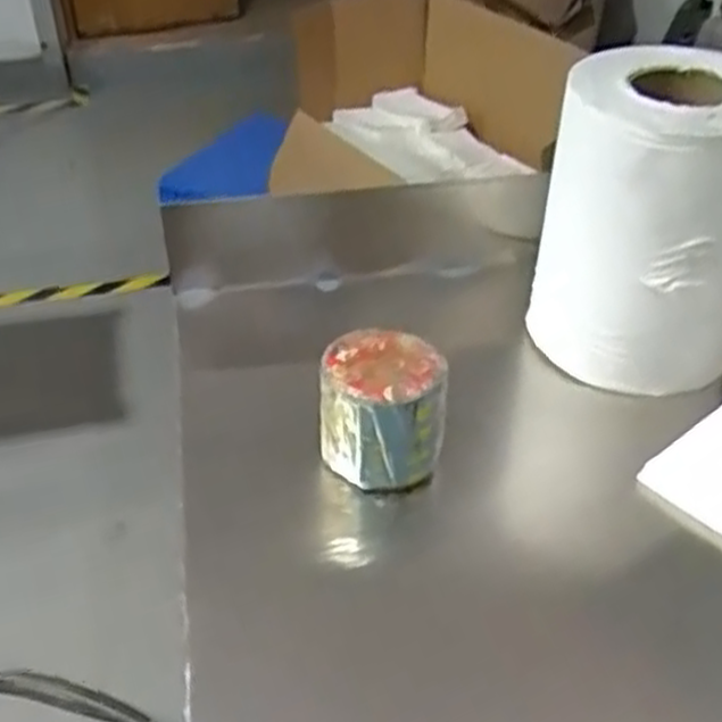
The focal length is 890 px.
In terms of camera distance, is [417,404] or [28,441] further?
[28,441]

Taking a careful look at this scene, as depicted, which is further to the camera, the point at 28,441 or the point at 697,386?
the point at 28,441

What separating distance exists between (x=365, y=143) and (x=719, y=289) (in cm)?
170.8

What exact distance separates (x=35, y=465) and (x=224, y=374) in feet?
3.664

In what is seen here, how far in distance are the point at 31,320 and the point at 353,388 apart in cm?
205.0

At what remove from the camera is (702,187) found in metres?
0.623

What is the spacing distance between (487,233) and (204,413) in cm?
35.7

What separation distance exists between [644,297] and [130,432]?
4.558 ft

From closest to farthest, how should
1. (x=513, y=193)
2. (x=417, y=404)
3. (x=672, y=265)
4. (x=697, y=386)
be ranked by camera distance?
(x=417, y=404), (x=672, y=265), (x=697, y=386), (x=513, y=193)

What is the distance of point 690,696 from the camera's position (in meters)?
0.859

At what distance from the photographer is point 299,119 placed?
87.83 inches

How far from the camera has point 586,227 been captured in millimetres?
720

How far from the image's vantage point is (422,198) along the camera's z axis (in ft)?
2.724

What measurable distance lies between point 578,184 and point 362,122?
1.638 meters

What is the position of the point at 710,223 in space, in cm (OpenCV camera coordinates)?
(24.8, -9.8, 64.2)

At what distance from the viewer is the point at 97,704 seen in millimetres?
1479

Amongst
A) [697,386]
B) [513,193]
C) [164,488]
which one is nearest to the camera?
[697,386]

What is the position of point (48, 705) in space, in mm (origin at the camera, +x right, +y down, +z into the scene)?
(-535, 588, 1483)

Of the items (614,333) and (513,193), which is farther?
(513,193)

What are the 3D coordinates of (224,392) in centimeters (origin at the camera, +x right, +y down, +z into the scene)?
(-14.7, 3.4, 94.3)

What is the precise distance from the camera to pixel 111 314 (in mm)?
2475

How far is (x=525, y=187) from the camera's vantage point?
83.2 cm

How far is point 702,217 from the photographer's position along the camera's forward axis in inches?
25.17
